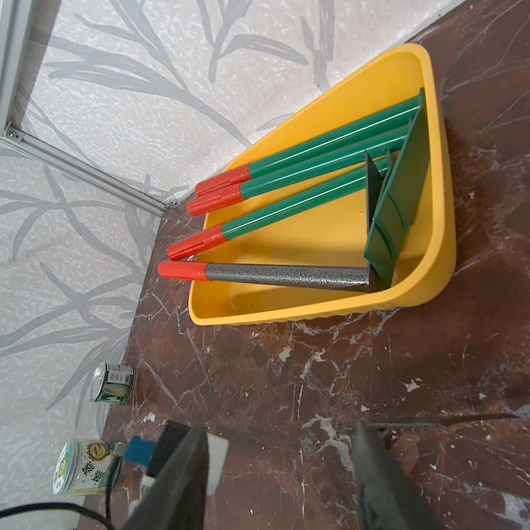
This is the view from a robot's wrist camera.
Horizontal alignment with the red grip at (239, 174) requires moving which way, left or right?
left

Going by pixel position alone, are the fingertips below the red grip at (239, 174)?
yes

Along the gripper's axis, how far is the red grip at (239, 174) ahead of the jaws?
about 39.4 cm

